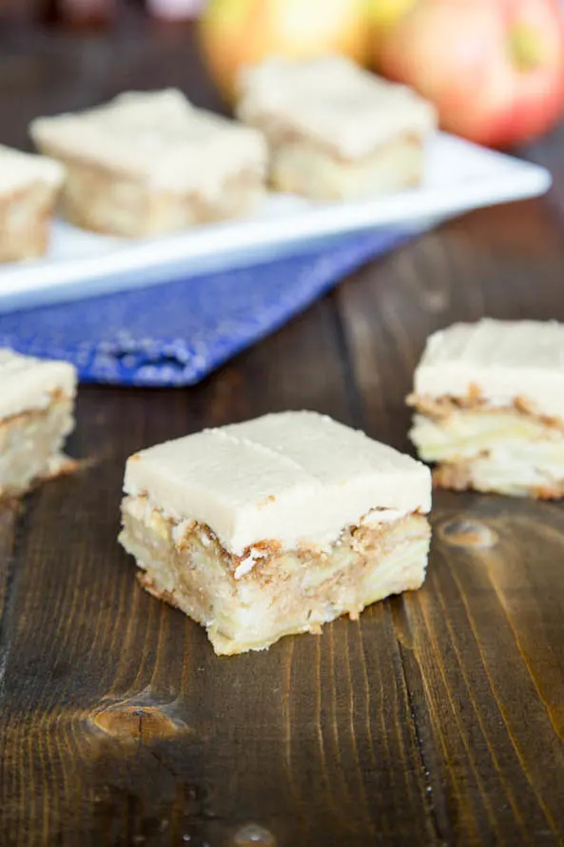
Distance of the frosted apple bar square near (274, 526) relative to the baked pastry layer near (271, 574), in cm? Roughly is fine. 1cm
Camera-to-baked pastry layer near (271, 574) range, in cm? Roughly is fine. 43cm
Camera-to-spot at pixel (255, 691) range, in cm? Roughly is fine. 41cm
Let me know the depth of the frosted apple bar square near (274, 526). [cm] Roughly is fine. 42cm
